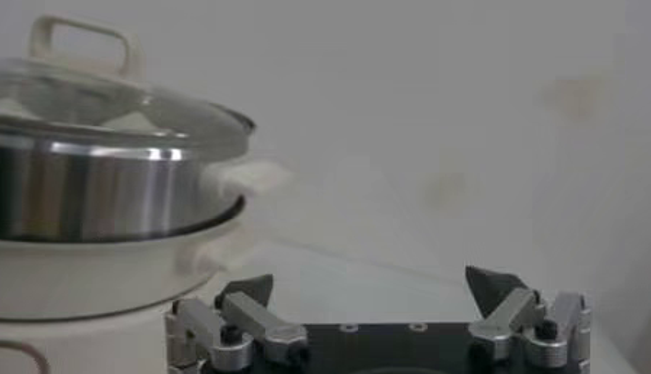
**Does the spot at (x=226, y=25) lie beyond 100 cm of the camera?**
no

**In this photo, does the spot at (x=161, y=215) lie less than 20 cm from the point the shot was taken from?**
no

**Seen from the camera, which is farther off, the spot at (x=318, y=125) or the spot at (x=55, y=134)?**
The more distant is the spot at (x=318, y=125).

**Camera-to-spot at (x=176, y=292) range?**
36.5 cm from the camera.

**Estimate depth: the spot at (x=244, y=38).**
The depth is 73.6 cm.

